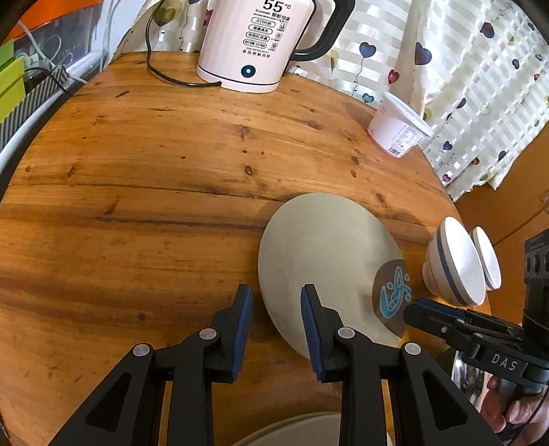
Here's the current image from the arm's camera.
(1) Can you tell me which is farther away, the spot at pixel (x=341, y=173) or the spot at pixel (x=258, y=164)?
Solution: The spot at pixel (x=341, y=173)
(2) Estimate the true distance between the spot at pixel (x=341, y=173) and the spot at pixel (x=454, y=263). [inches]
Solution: About 6.6 inches
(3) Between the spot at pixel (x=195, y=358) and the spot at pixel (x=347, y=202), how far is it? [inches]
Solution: About 7.2 inches
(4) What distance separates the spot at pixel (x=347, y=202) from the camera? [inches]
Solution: About 8.0 inches
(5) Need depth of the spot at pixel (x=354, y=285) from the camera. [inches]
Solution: About 6.8 inches
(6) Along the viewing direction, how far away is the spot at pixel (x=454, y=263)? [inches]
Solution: About 6.3 inches
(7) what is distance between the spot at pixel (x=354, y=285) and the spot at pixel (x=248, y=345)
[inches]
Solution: About 3.9 inches
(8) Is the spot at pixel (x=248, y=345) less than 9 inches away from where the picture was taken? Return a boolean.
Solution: True
